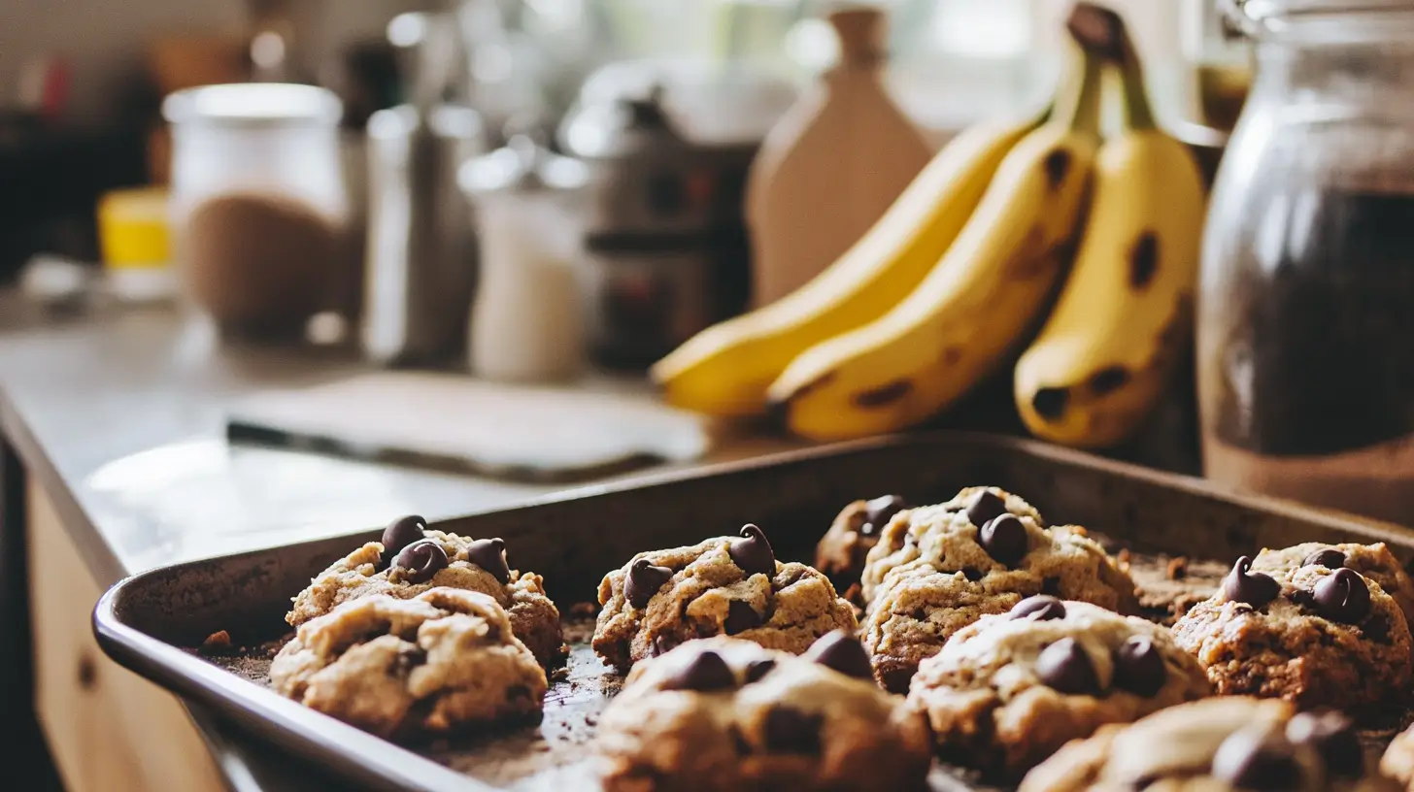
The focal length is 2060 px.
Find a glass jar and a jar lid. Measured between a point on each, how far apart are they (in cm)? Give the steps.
Glass jar: at (259, 206), depth ≈ 110.4 cm
Jar lid: at (253, 105), depth ≈ 115.8 cm
Gap across the image ≈ 6.3 cm
Depth gap = 115.8 - 110.4 = 5.4 cm
Total distance = √(gap across the image² + depth gap²) = √(6.3² + 5.4²) = 8.3 cm
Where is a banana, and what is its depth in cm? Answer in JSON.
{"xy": [1119, 290], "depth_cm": 81.7}
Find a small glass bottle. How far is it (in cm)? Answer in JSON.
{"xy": [526, 263], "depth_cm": 100.9}
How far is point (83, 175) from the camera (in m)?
1.453
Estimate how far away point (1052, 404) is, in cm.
79.5
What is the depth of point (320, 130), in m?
1.144
